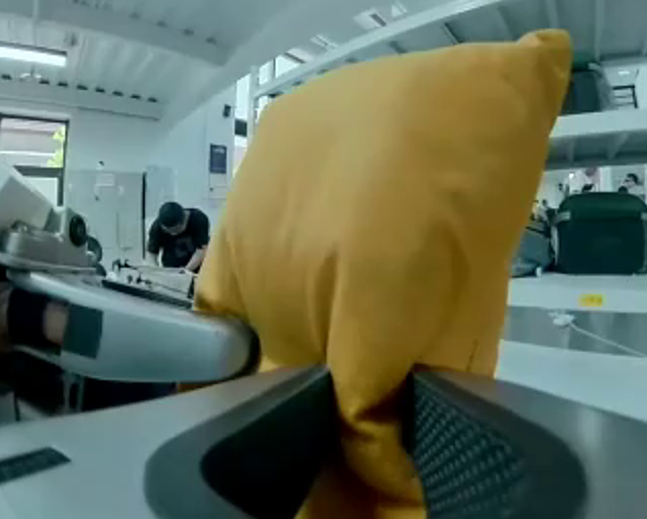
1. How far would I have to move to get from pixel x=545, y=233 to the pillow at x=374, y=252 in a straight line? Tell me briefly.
It's about 91.2 cm.
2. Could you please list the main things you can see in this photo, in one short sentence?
I can see a pillow, gripper jaws, part of another robotic device, white shelves with bags on them, and a person in the background.
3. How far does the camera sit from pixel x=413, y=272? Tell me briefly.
The depth is 9.3 cm.
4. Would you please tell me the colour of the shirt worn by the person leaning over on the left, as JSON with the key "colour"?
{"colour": "black"}
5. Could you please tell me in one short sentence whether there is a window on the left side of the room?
Yes, there is a window on the left side of the room.
